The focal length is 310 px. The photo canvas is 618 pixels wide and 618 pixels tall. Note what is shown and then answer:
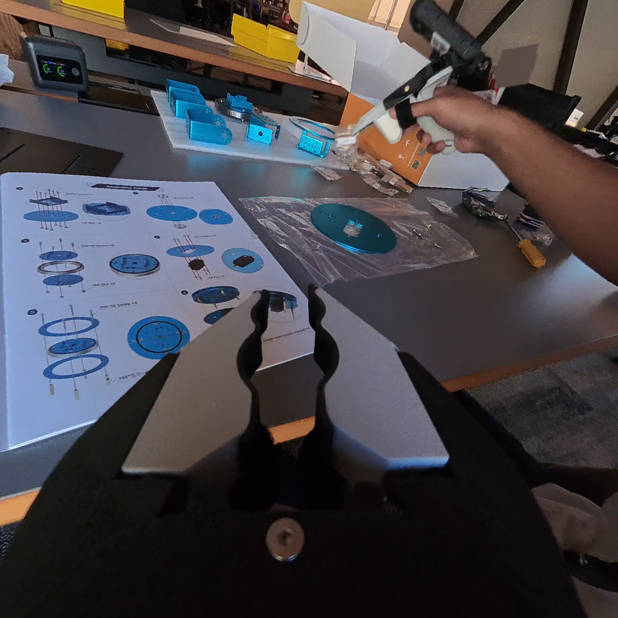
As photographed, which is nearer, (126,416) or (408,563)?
(408,563)

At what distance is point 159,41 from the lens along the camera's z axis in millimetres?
1052

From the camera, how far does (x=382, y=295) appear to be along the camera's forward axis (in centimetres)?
32.9

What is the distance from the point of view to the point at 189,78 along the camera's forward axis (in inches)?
46.80

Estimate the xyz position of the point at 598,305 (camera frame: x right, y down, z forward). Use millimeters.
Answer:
(403, -2, 463)

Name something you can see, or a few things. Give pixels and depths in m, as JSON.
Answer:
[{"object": "yellow-handled screwdriver", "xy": [531, 256], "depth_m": 0.508}, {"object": "open instruction booklet", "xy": [100, 270], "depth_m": 0.236}]

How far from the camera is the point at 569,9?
16.720 feet

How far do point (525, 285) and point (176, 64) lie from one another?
4.638ft

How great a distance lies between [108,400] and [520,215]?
0.754m

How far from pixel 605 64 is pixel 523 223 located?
260.56 inches

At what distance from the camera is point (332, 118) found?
145.33 inches

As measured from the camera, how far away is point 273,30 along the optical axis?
140.6 centimetres

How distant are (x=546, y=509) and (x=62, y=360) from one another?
1.399 ft

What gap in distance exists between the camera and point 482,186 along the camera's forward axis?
2.487 feet

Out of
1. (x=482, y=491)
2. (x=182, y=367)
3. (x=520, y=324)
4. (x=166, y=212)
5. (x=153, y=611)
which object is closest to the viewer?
(x=153, y=611)

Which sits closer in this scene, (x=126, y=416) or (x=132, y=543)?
(x=132, y=543)

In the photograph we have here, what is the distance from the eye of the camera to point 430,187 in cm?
66.5

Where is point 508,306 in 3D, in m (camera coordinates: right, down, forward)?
(0.235, -0.001, 0.387)
